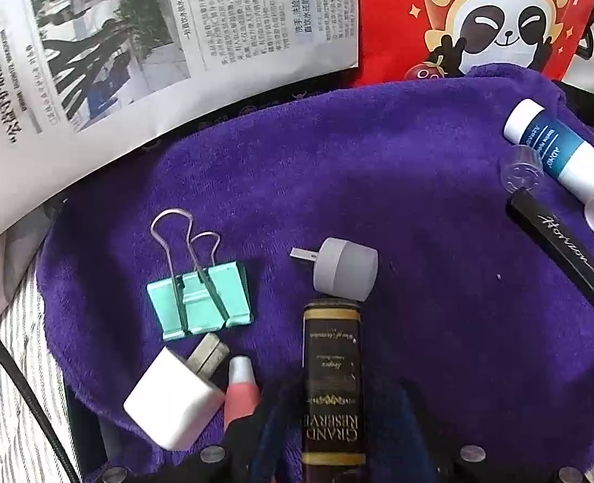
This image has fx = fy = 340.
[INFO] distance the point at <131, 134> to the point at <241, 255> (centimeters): 8.1
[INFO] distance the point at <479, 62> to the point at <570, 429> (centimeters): 23.4
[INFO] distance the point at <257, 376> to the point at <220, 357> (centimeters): 1.7
